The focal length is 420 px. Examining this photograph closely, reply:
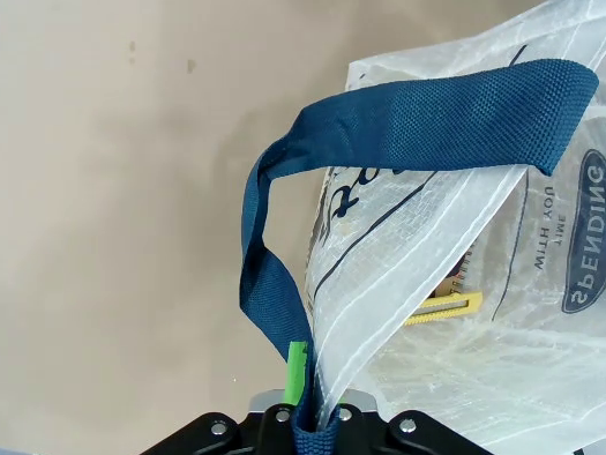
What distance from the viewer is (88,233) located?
332 millimetres

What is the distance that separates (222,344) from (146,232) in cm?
12.4

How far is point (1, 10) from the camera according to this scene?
0.924 feet

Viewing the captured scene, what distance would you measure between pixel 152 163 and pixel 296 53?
0.527ft

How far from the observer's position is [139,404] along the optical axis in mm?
358

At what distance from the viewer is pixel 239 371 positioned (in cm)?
38.1

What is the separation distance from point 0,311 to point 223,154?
0.258 m

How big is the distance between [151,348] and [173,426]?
3.46 inches

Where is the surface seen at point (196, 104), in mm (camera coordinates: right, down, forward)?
(-92, -107, 345)

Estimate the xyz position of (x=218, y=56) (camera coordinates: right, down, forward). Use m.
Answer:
(-0.074, -0.151, 0.344)

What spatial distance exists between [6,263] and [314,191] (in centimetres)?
29.4

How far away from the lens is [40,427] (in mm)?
332

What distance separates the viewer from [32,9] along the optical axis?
0.292m

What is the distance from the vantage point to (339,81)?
37.3 centimetres

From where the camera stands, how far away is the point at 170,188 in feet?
1.140

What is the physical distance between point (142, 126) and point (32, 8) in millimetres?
168

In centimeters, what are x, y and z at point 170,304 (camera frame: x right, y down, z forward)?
(-11.9, 6.8, 35.8)

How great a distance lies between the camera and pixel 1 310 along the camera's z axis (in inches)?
12.35
